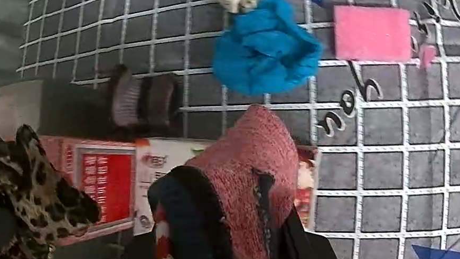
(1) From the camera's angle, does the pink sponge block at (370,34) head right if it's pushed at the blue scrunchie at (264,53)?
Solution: No
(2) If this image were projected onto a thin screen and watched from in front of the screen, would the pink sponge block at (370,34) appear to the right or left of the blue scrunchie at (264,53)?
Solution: Right
